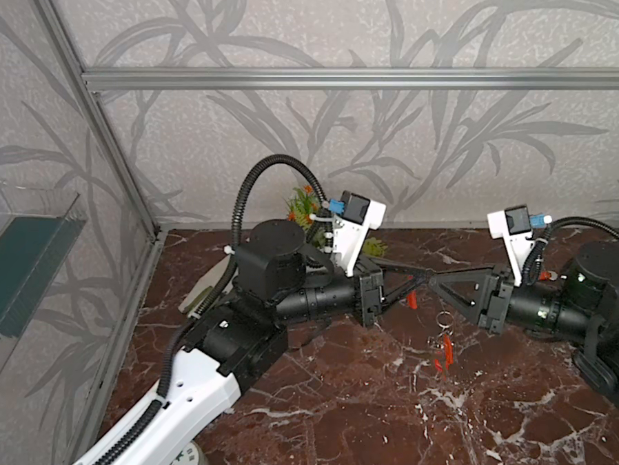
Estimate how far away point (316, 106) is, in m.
1.045
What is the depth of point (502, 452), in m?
0.892
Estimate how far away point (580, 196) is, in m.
1.236
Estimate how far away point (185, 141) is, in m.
1.096
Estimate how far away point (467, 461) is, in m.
0.878
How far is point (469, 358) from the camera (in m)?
1.014
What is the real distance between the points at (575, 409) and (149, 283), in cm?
93.4
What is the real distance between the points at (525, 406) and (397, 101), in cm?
65.0
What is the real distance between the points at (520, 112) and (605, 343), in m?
0.664
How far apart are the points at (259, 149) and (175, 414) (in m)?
0.777
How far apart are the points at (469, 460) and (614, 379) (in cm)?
42.3
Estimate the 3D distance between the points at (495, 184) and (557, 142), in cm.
16.4
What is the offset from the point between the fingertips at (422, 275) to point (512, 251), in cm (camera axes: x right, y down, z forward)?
10.1, -2.9, -4.0
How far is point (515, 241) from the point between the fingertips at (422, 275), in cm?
11.8
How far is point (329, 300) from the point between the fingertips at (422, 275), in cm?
13.0
